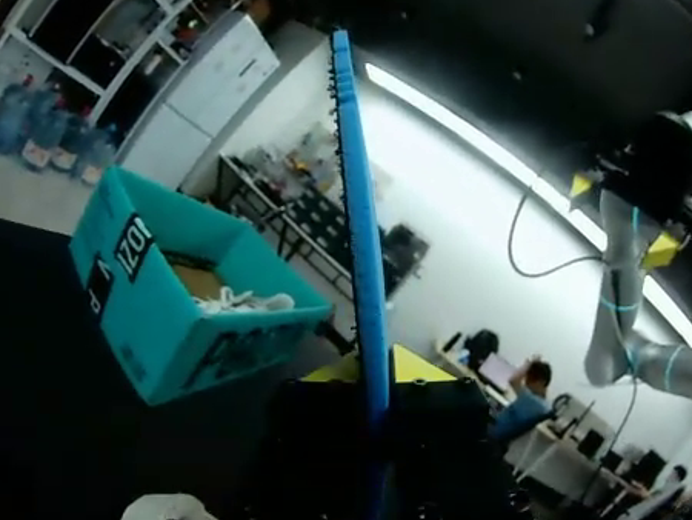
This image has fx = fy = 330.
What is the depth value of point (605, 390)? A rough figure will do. 248 centimeters
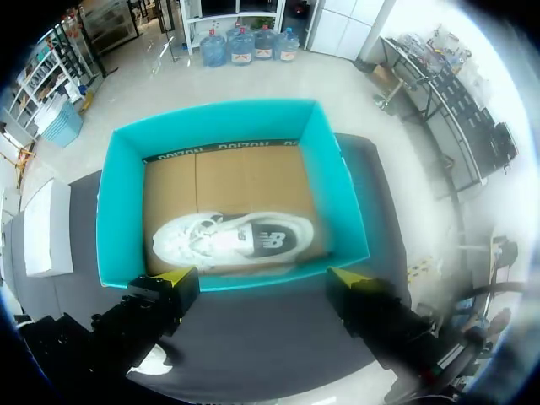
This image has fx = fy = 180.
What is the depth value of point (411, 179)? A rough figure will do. 137 centimeters
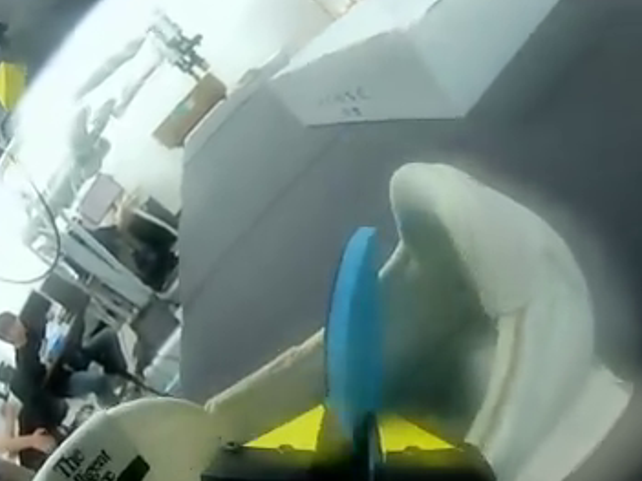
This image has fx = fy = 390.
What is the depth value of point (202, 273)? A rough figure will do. 56 centimeters
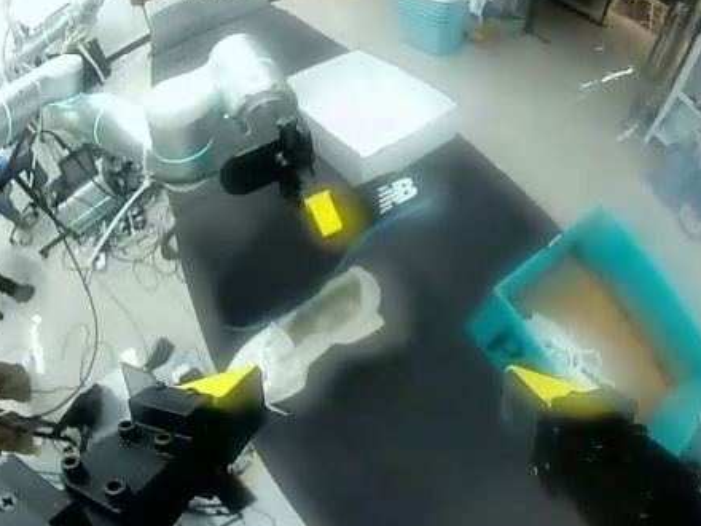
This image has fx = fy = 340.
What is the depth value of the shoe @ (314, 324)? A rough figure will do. 50 centimeters
